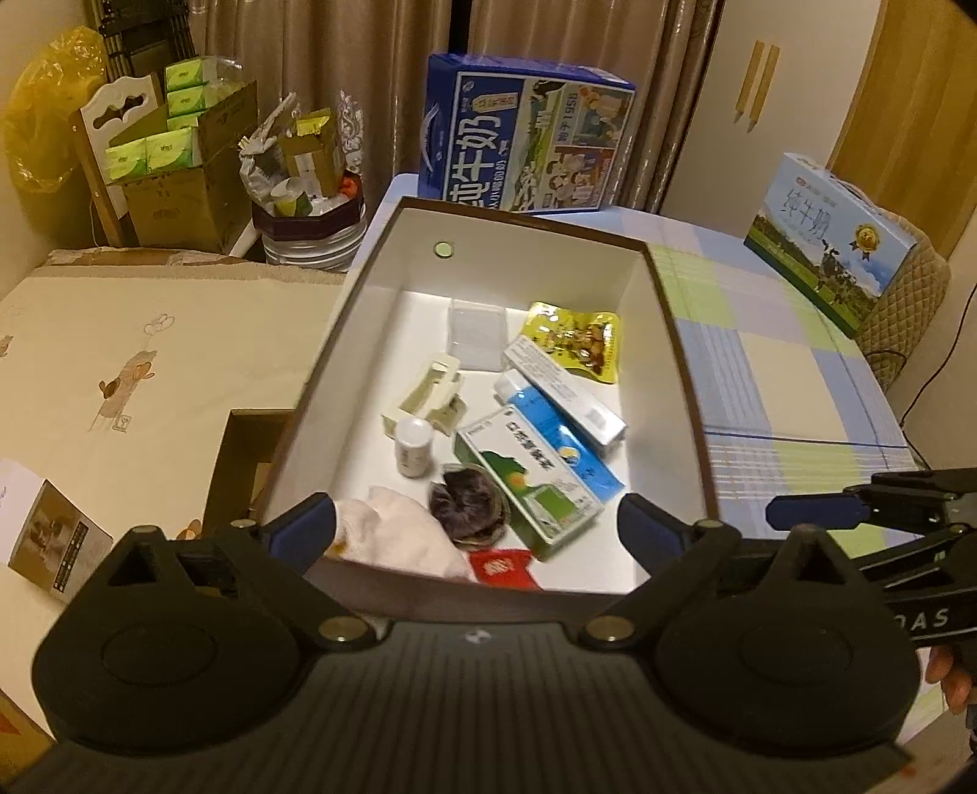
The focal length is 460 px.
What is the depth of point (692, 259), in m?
0.63
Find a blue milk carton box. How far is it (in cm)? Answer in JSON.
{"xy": [513, 133], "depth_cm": 51.3}
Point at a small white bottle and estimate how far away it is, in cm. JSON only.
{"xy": [412, 433], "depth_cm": 31.5}
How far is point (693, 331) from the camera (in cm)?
51.5
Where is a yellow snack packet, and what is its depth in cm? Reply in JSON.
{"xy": [581, 342], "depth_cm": 44.6}
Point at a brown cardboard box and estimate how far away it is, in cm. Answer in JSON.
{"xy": [198, 207], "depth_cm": 87.8}
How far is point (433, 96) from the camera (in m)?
0.48
